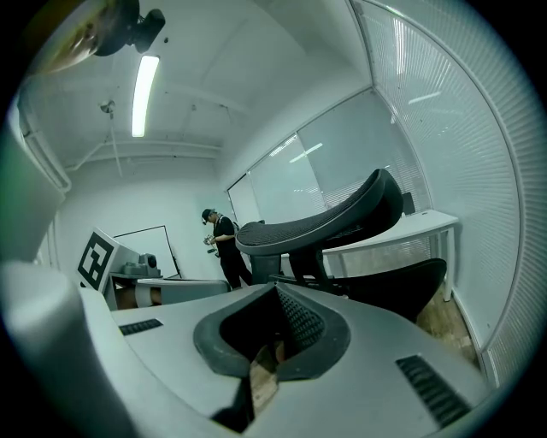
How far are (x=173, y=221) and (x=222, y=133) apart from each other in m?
2.29

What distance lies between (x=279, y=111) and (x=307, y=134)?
0.71 m

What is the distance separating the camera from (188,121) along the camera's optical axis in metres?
1.98

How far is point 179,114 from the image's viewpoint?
5.670ft

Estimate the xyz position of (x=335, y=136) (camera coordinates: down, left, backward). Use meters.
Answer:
(-1.048, -0.786, -1.412)

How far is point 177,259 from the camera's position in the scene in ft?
7.22

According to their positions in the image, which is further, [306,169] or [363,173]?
[306,169]

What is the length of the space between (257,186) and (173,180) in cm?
203.9

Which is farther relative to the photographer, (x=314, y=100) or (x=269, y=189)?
(x=269, y=189)

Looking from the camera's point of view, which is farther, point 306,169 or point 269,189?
point 269,189

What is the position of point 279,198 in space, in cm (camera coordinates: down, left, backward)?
(-33.6, -7.9, -216.8)

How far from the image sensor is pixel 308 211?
6.138 feet

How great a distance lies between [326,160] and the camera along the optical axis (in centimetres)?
156.3

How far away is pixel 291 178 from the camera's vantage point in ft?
6.38

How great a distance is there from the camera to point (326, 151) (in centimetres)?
153.7

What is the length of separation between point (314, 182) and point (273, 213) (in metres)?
0.93

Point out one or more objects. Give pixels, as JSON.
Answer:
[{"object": "headrest", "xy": [325, 223]}]

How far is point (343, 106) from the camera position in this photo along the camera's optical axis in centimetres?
123.8
